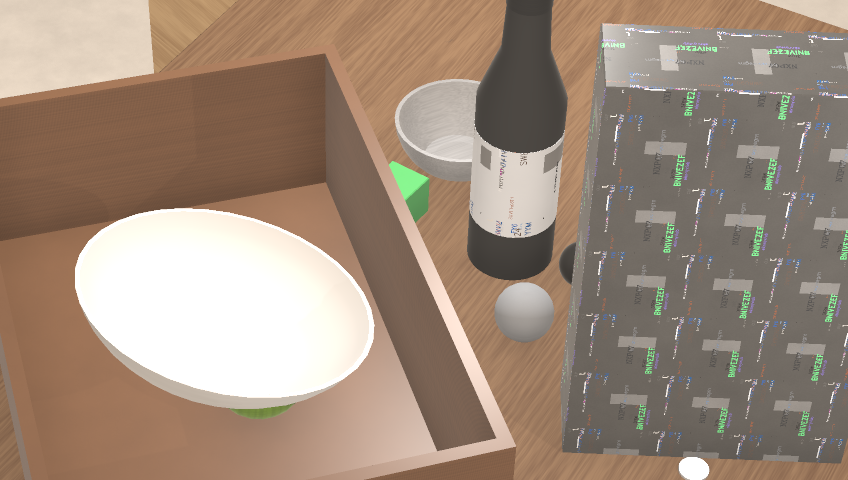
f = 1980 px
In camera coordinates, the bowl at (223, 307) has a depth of 1.24 meters.
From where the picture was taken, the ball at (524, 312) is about 1.30 meters away.
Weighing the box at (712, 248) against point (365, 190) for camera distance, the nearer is the box at (712, 248).
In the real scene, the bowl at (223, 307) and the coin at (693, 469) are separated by 0.31 meters, point to point.
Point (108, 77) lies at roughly 2.93 meters from the camera.
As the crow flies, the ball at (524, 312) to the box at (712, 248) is 0.20 meters.
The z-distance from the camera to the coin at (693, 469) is 1.24 meters.
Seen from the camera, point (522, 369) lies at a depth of 1.31 meters.
